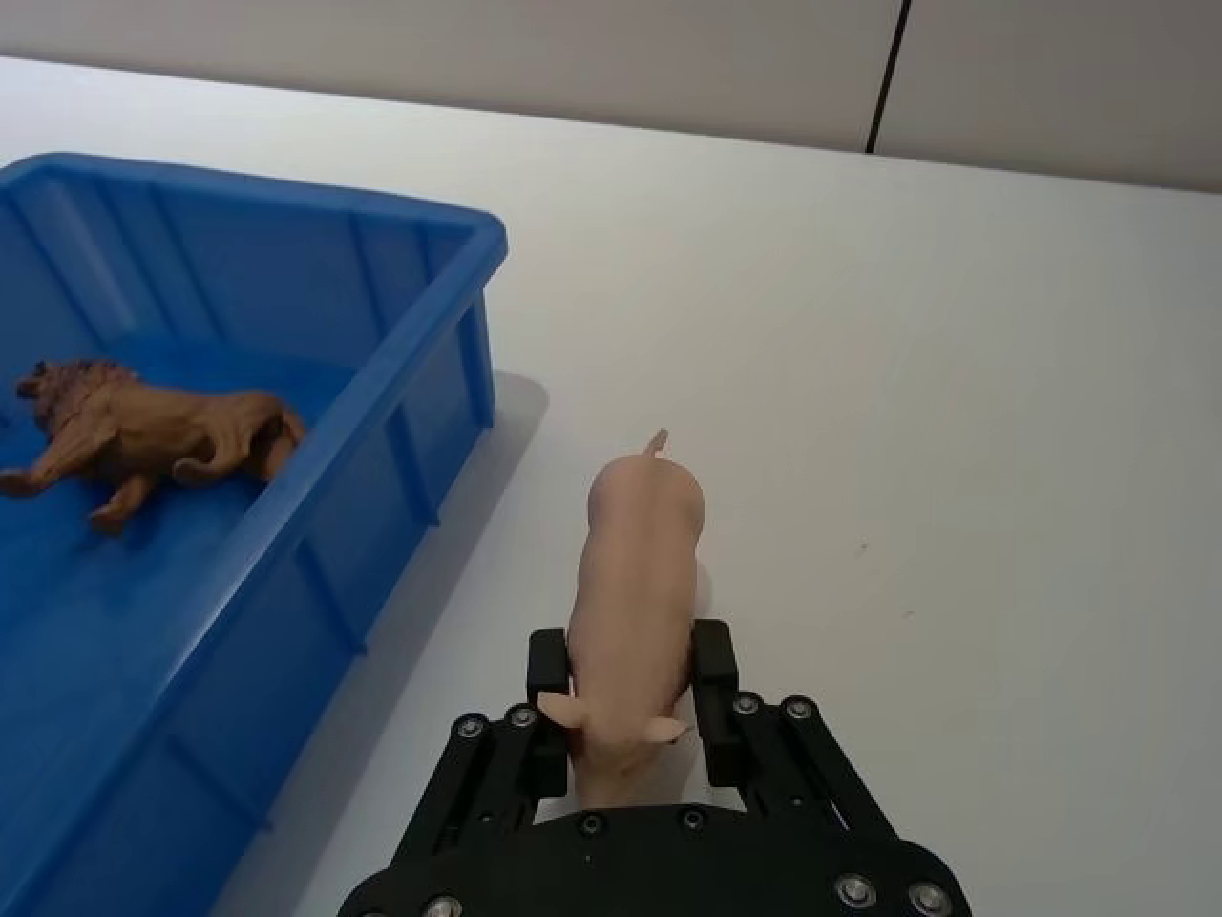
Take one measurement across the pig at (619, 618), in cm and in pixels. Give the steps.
Actual size ≈ 2.7 cm
Edge pixels: (571, 614), (691, 624)
Apparent size = √((691 − 571)² + (624 − 614)²) = 120 px
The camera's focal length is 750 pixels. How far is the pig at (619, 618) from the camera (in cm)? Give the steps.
Distance = focal length × actual size / apparent size = 750 × 2.7 / 120 = 16.9 cm
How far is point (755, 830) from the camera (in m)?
0.11
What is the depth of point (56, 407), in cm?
22.9
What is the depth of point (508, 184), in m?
0.40
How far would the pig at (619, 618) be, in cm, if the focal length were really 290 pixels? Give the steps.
Distance = focal length × actual size / apparent size = 290 × 2.7 / 120 = 6.5 cm
